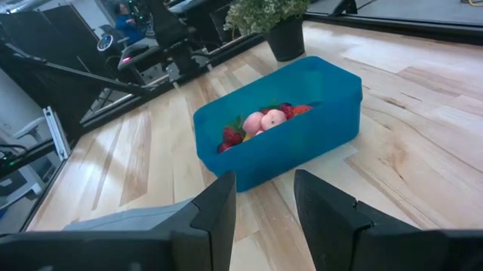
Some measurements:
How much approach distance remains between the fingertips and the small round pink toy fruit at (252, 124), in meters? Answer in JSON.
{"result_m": 0.203}
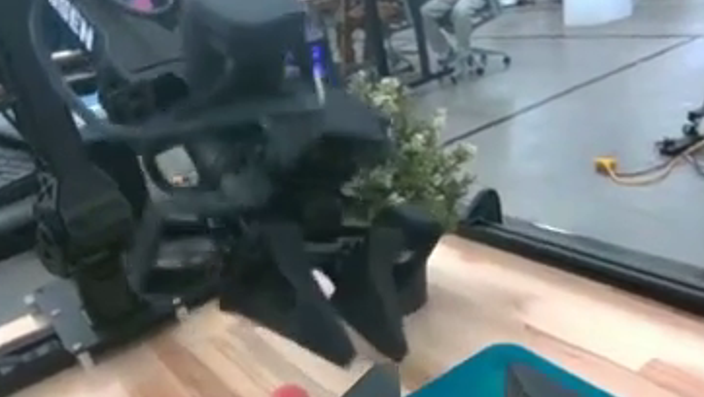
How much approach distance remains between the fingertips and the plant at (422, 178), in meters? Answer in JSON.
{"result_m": 0.426}
